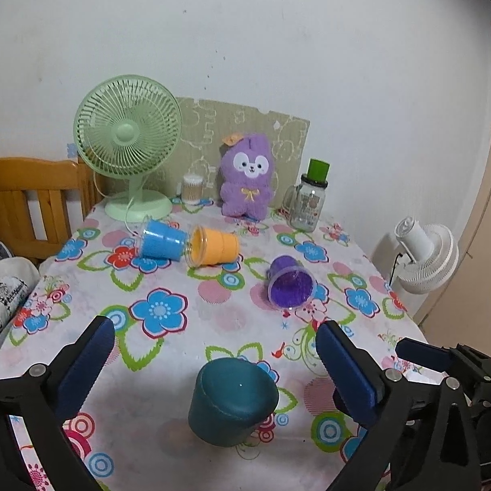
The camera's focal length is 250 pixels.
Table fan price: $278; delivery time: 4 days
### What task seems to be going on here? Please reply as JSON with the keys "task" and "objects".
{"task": "a gripper appears to be handling or sorting cups on a table", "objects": ["cups", "table", "gripper"]}

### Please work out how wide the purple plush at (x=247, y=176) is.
122 mm

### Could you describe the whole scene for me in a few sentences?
A table covered with a colorful flower-print cloth stands against a pale wall, with several colored cups on it and dark gripper jaws in the foreground. Toward the back are a light green fan, a purple plush toy and a clear bottle with a green lid. A wooden chair is on the left, and a white fan is off to the right.

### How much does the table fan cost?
The table fan costs $278.

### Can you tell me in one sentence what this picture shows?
A robot gripper faces a table with a floral cloth, holding cups, a fan, a purple plush toy and a bottle.

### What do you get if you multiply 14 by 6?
Multiplying 14 by 6 gives 84.

